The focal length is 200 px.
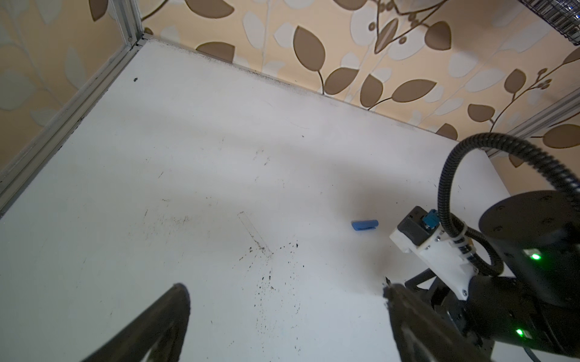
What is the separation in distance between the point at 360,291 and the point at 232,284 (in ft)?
0.695

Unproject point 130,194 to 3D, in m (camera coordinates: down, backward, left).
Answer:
(0.021, -0.308, 0.242)

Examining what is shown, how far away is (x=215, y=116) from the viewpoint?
43.2 centimetres

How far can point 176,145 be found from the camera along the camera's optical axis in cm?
37.1

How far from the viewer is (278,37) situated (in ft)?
1.680

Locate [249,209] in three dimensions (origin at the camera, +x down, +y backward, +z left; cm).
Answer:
(4.9, -35.4, 6.9)

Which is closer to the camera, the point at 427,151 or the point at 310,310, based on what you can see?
the point at 310,310

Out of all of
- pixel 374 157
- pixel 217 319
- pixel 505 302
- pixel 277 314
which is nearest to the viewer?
pixel 505 302

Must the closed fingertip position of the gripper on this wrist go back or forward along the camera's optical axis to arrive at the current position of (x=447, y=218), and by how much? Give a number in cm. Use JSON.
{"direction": "forward", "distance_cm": 10.5}

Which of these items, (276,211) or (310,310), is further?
(276,211)

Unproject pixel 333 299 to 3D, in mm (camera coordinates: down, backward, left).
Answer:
(179, -324, -71)

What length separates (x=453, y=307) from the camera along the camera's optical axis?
0.224 m

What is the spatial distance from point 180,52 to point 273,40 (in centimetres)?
23.2

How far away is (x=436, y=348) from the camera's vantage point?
6.5cm

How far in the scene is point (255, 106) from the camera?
484mm

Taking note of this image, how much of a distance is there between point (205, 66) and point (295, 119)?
9.94 inches

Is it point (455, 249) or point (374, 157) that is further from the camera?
point (374, 157)

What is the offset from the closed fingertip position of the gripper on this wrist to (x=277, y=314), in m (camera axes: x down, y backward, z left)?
(0.130, -0.196, 0.017)

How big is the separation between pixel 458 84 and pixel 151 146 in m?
0.792

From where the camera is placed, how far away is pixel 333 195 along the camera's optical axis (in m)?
0.425

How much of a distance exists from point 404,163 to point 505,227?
16.70 inches

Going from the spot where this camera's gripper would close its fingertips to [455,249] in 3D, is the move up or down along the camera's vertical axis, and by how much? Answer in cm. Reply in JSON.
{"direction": "down", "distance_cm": 2.2}

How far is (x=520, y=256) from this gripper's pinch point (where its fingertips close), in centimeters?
18.3

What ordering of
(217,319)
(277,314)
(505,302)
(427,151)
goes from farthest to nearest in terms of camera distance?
1. (427,151)
2. (277,314)
3. (217,319)
4. (505,302)

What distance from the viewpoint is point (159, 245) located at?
288mm

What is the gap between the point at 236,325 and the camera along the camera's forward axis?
270 mm

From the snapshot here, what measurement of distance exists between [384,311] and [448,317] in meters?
0.139
